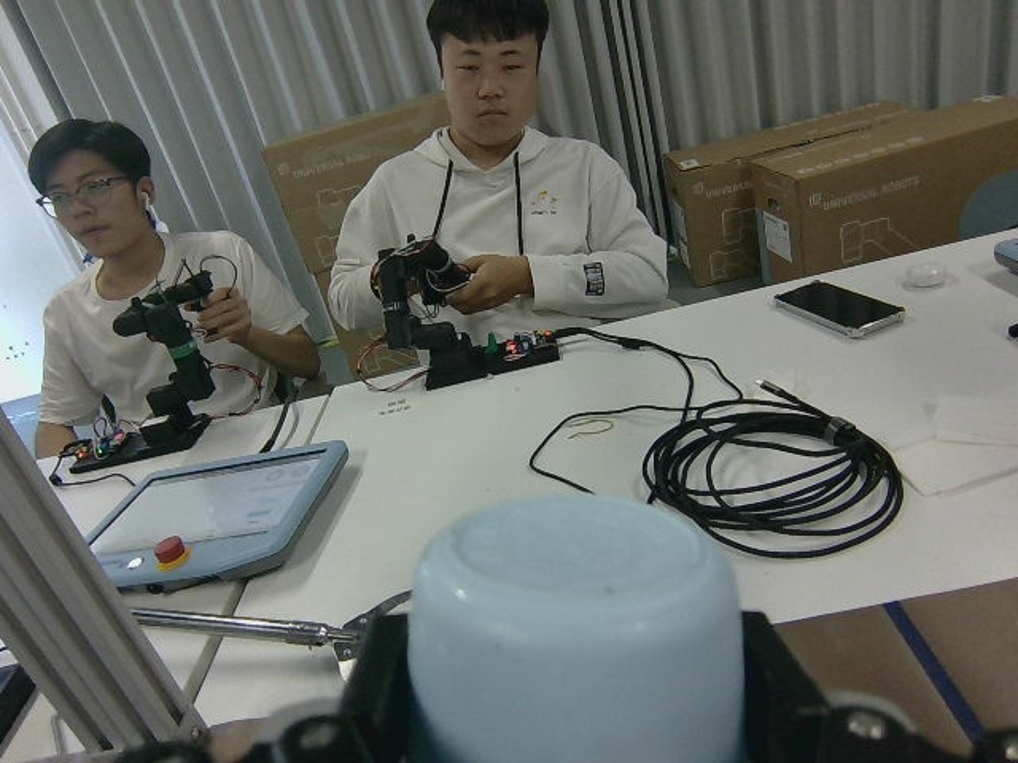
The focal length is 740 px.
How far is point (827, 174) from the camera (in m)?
2.360
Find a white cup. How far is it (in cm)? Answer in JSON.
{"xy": [578, 620], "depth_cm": 10.7}
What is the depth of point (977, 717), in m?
0.379
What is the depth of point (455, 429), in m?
0.935
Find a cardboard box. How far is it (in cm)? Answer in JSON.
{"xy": [708, 175], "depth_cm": 278.5}
